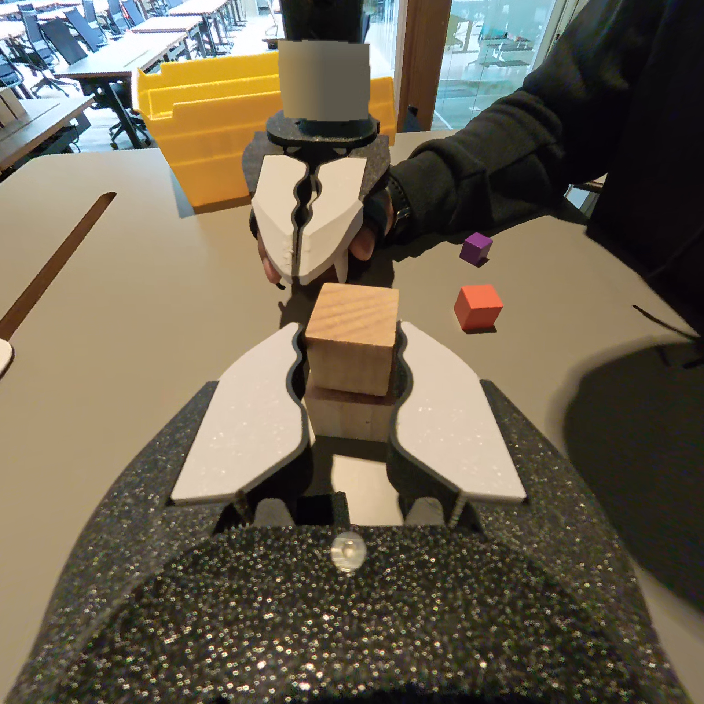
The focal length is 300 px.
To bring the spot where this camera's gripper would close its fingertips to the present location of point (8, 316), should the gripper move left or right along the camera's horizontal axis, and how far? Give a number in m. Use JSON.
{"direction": "left", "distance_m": 0.304}

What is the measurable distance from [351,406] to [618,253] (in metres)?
0.341

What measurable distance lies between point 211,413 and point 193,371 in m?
0.164

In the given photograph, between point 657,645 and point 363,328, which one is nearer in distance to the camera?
point 657,645

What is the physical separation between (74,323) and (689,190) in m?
0.514

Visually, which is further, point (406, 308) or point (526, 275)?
point (526, 275)

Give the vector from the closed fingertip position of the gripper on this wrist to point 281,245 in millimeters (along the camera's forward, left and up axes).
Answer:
(1, 34, 43)

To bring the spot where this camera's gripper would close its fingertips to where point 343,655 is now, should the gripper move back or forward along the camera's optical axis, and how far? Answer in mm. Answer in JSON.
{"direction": "back", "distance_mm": 104}

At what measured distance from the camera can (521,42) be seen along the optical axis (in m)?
2.745

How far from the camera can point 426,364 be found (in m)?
0.102

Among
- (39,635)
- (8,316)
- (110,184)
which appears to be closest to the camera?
(39,635)

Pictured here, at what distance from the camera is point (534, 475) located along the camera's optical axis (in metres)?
0.067

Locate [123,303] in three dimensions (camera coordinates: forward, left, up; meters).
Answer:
(0.269, 0.209, 0.045)

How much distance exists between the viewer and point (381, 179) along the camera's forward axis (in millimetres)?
170

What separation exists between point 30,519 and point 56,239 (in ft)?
1.038

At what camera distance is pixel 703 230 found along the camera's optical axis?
228mm

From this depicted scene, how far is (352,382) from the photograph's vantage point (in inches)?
5.72

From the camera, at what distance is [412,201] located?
278 mm

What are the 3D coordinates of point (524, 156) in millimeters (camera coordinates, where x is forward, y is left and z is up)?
(306, -178, 202)

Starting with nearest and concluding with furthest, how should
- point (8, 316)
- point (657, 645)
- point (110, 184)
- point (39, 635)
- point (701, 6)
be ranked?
point (657, 645) < point (39, 635) < point (701, 6) < point (8, 316) < point (110, 184)

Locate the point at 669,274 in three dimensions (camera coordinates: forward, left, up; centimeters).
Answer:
(26.7, -28.7, 7.0)

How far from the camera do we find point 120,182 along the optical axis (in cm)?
41.6

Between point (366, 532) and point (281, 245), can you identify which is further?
point (281, 245)

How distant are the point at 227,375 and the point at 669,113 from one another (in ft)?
1.222

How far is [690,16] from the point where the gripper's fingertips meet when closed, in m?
0.325

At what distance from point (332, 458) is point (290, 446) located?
0.394 ft

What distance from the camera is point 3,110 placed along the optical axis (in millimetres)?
1788
